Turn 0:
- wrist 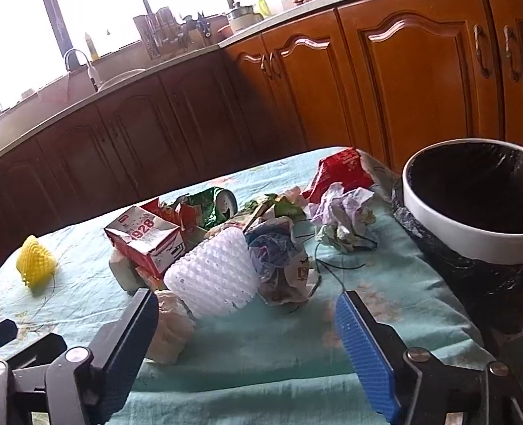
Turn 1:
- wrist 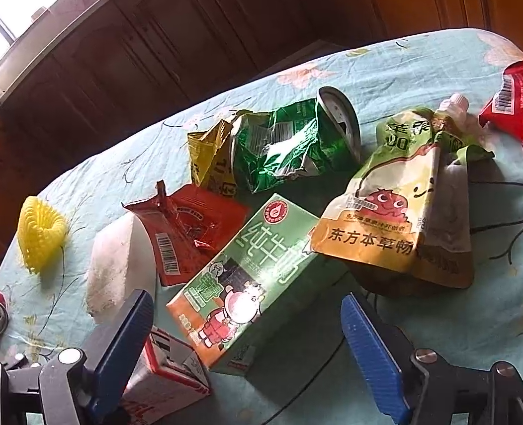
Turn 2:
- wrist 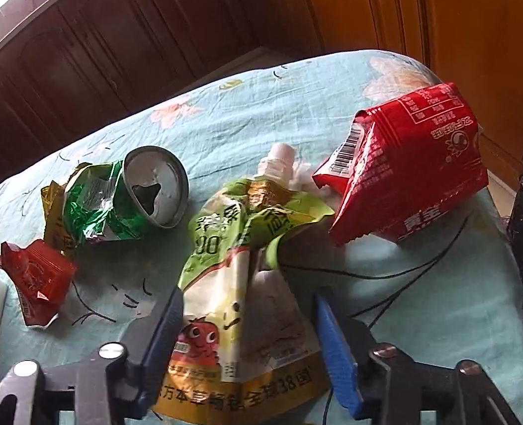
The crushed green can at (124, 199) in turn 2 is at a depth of 6.2 inches.
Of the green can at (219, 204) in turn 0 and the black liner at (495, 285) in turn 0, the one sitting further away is the green can.
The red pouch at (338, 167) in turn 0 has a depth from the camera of 13.0 inches.
